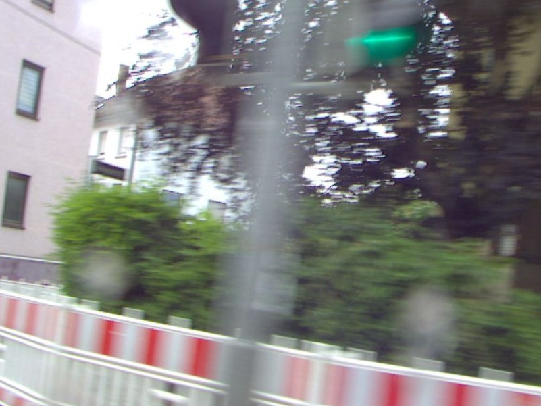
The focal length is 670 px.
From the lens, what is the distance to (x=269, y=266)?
8.25 feet

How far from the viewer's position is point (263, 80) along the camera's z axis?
8.73ft

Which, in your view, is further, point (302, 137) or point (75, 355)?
point (75, 355)

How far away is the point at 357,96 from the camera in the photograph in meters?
2.50

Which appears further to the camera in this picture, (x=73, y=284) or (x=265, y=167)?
(x=73, y=284)

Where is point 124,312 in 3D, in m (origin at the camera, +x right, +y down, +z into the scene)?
(-1.74, 1.26, 7.95)

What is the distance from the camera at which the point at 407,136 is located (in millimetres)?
7908

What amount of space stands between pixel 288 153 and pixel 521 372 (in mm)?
3658

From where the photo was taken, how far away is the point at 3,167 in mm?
19818

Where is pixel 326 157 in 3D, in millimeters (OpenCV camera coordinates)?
(714, -540, 8515)

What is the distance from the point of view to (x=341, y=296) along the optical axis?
6.02 metres

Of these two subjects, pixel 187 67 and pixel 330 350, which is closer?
pixel 187 67

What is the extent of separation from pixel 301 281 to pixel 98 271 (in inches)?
113

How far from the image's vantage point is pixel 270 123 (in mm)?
2565

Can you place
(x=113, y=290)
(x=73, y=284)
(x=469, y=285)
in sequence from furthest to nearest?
(x=73, y=284), (x=113, y=290), (x=469, y=285)

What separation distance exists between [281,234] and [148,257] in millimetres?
5690

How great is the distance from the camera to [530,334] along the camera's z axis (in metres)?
5.00

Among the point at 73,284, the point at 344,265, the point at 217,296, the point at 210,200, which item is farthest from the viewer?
the point at 210,200

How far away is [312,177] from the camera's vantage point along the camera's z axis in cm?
1178

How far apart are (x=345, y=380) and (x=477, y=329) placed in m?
1.66

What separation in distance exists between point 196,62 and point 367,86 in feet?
2.26

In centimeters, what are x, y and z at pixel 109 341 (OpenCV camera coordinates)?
(-116, 96, 477)

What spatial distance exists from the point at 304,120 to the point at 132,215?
6.04m
